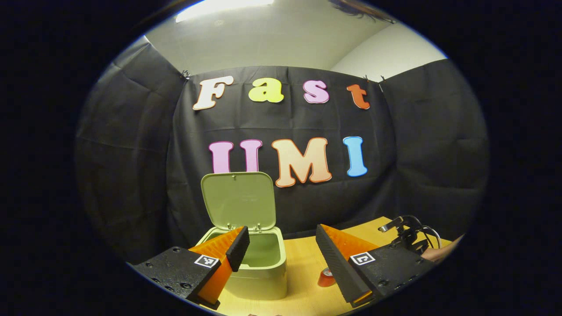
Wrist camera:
Operator: Quick one: how much further out is the spot at 306,122 than the spot at 298,252? (in inches)
Robot: 10.9
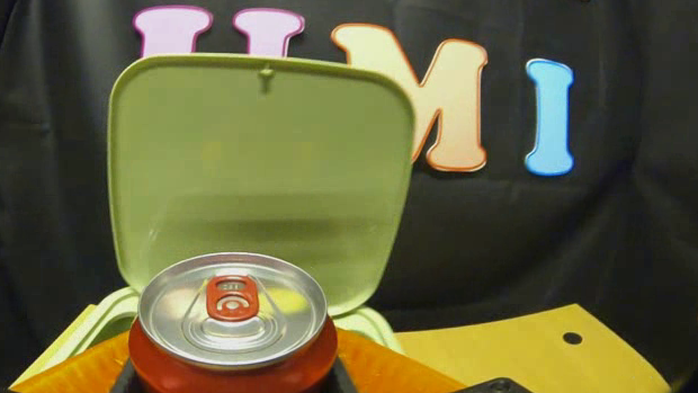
Operator: Quick one: how much further out is the spot at 176,110 than the pop can at pixel 231,360? (in inches)
Robot: 3.5
